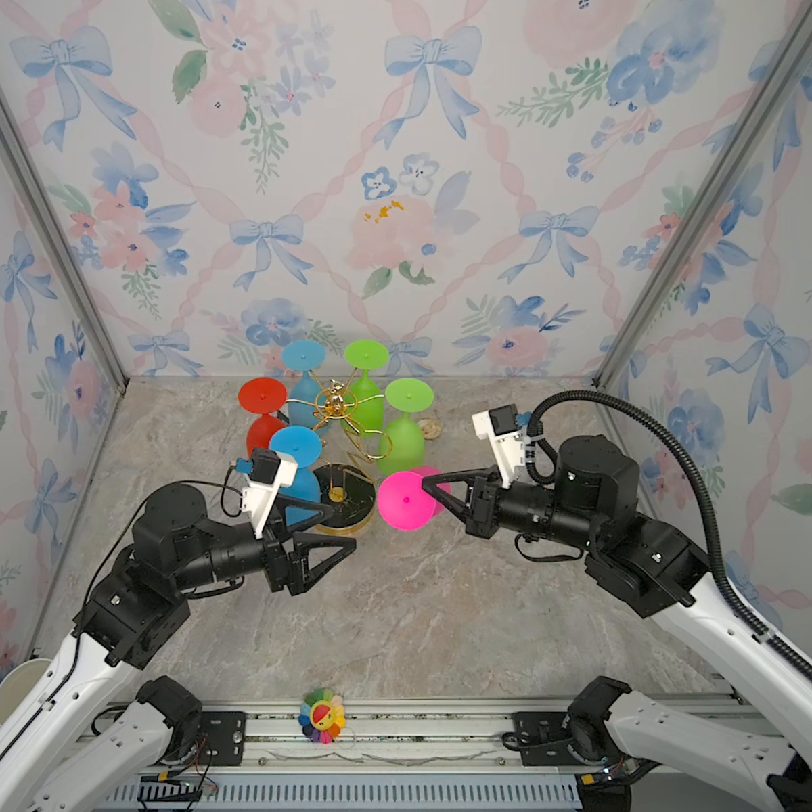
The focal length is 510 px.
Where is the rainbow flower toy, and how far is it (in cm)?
(322, 716), 76.7 cm
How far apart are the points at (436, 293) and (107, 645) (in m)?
0.903
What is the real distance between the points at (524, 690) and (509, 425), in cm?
49.0
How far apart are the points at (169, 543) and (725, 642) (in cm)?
49.6
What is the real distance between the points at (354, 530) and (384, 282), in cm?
51.9
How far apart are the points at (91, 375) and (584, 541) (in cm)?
106.3
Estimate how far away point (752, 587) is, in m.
0.828
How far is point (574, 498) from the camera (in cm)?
50.2
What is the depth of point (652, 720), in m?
0.601
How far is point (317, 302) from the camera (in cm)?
111.0
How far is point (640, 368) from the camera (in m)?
1.139
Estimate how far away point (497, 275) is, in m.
1.060
